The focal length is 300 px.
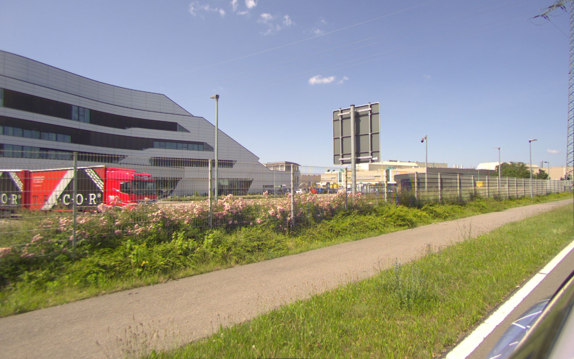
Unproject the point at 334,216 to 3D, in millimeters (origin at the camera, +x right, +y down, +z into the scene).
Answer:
(1524, 1155, 8733)

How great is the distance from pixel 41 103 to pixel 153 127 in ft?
68.0

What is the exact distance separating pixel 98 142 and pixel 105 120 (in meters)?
4.64

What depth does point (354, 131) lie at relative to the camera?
39.7 ft

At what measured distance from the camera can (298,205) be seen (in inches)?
358

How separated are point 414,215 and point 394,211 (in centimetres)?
134

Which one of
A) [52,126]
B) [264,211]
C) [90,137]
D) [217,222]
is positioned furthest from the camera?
[90,137]

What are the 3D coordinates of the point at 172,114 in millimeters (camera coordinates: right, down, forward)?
(-25547, -13796, 68802)

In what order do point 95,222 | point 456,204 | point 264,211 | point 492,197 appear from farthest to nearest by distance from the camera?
point 492,197
point 456,204
point 264,211
point 95,222

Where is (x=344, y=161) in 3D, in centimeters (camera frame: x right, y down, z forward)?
(262, -59, 1270)

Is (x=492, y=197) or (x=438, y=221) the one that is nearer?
(x=438, y=221)

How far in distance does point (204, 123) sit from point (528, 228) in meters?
71.0

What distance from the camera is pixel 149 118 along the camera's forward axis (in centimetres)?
6614

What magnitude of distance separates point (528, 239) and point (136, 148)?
226 ft

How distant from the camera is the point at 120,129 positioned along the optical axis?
61.9m

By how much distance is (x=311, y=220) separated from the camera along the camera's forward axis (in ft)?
27.9

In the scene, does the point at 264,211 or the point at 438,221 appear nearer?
the point at 264,211

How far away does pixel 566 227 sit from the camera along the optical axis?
894 centimetres

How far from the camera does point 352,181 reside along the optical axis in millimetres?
10099

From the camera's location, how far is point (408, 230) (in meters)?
9.47

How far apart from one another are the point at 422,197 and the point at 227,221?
10.0 m

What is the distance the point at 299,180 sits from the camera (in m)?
8.32

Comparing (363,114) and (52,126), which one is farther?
(52,126)
